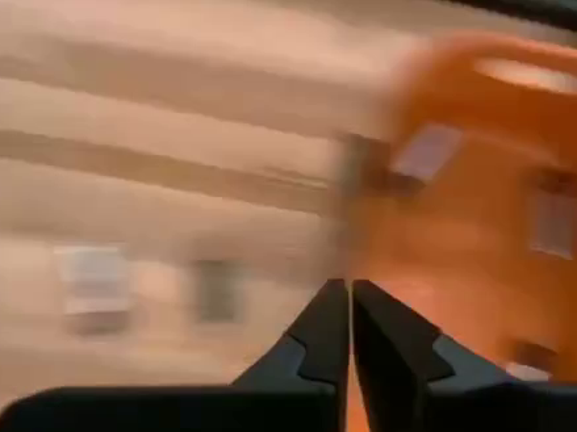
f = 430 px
Prompt: What distance separates the spot at 41,183 from the camera in m? Number only.
Response: 0.251

Prompt: Please verify whether the lens is less than 0.4 metres from the spot at 355,223.
Response: yes

Prompt: distance camera the spot at 371,198
Report lengths in m. Number only.
Response: 0.250

Prompt: depth of the spot at 305,125
Report lengths in m. Number only.
Response: 0.253

Prompt: How far is the spot at 132,269 located from the spot at 355,223 in m? Number only.
Response: 0.131

Prompt: Estimate depth: the spot at 5,256. Report lengths in m. Number only.
Response: 0.248

Prompt: How far is the spot at 132,269 from where the picture was taken in m? Number only.
Response: 0.248

Prompt: How far away does the spot at 213,135 sit from the point where this was shot in m? Number only.
Response: 0.253

